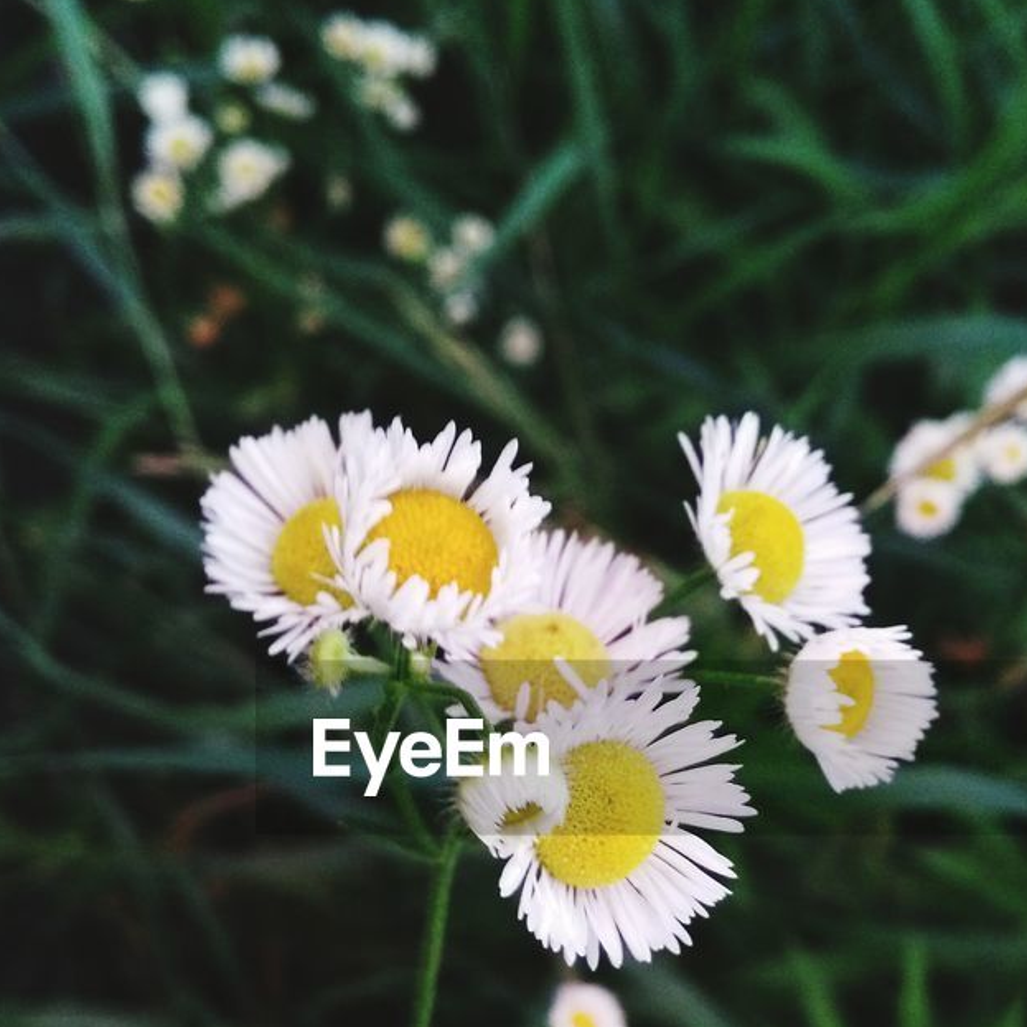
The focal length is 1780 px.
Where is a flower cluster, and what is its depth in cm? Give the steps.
Position in the image: (571, 647)
Edge pixels: (210, 495), (887, 773)
Size in pixels = sqrt((887 - 210)^2 + (773 - 495)^2) = 732 px
True size ≈ 4.0 cm
Distance from the camera = focal length * true size / size in pixels = 1780 * 4.0 / 732 = 9.7 cm
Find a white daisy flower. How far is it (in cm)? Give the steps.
Position in the image: (630, 828)
Edge pixels: (587, 963), (684, 686)
Size in pixels = sqrt((684 - 587)^2 + (963 - 686)^2) = 293 px
True size ≈ 1.6 cm
Distance from the camera = focal length * true size / size in pixels = 1780 * 1.6 / 293 = 9.7 cm
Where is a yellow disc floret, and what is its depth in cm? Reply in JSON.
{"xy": [604, 816], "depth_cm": 9.7}
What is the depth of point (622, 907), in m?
0.10
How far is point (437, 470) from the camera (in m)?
0.10
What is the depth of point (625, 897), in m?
0.10
